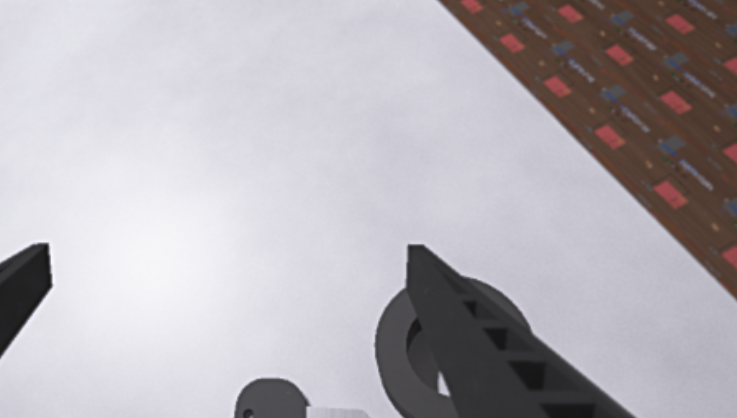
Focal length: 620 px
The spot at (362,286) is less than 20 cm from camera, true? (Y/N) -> N.
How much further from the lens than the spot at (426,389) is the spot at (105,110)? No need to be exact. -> 9 cm.
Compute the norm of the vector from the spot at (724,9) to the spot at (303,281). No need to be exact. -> 150 cm.
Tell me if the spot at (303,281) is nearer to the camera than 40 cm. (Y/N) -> Y.
